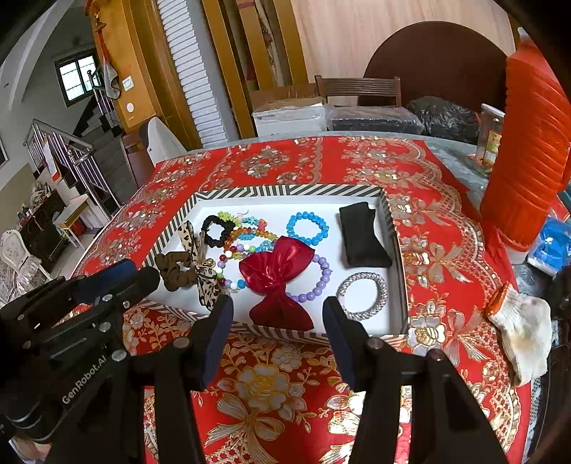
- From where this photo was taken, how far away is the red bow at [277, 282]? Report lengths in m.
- Approximately 0.227 m.
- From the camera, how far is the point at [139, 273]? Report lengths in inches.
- Depth: 4.9 in.
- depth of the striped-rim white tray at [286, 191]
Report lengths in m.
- I'd say 0.344 m.
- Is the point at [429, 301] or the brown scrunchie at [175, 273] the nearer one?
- The point at [429, 301] is the nearer one.
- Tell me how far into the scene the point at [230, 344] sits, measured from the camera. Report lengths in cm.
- Looks like 21.5 cm.
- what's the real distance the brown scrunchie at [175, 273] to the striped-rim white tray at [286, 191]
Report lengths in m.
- 0.208 m
